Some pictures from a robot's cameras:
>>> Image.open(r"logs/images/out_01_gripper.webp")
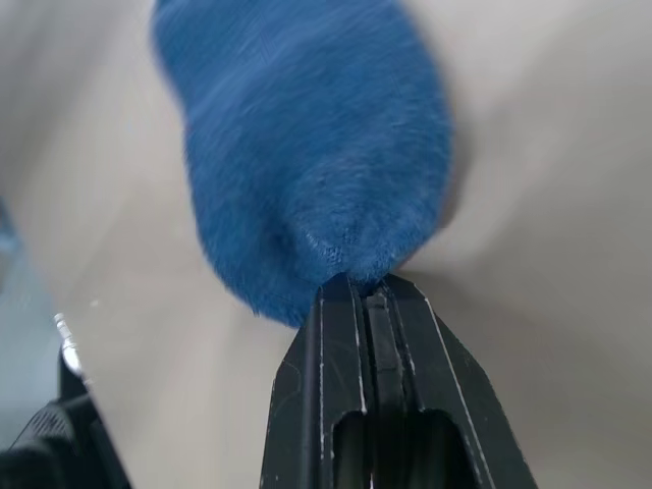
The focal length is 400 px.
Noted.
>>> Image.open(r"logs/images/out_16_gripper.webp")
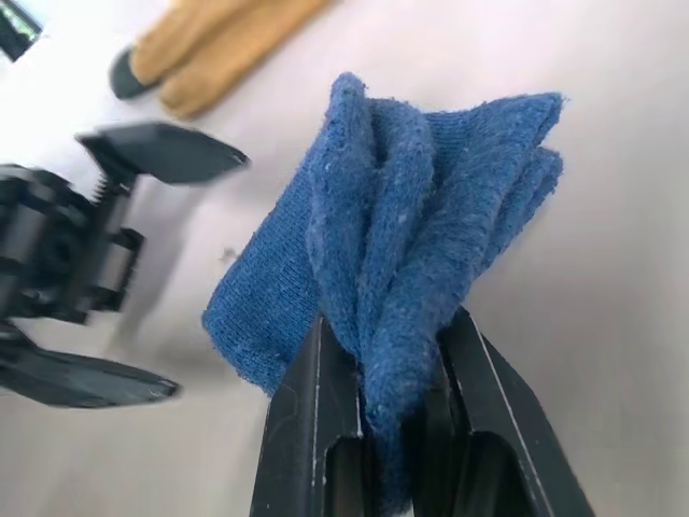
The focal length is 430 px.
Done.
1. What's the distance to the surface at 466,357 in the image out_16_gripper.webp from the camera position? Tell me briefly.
6.5 centimeters.
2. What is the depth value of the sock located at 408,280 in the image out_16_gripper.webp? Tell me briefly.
6.7 centimeters from the camera.
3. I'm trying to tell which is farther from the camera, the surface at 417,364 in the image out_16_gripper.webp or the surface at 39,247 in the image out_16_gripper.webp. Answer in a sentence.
My answer is the surface at 39,247 in the image out_16_gripper.webp.
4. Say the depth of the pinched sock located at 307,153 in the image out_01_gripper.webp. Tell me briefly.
Approximately 10.1 centimeters.
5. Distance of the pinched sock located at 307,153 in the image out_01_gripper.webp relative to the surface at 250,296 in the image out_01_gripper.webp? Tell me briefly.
3.9 centimeters or so.
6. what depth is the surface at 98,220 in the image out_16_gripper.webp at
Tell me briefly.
Estimated at 17.1 centimeters.
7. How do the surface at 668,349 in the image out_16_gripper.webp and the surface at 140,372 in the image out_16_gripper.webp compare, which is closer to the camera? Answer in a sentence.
It's the surface at 668,349 in the image out_16_gripper.webp.
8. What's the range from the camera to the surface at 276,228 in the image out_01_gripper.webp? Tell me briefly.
10.2 centimeters or so.
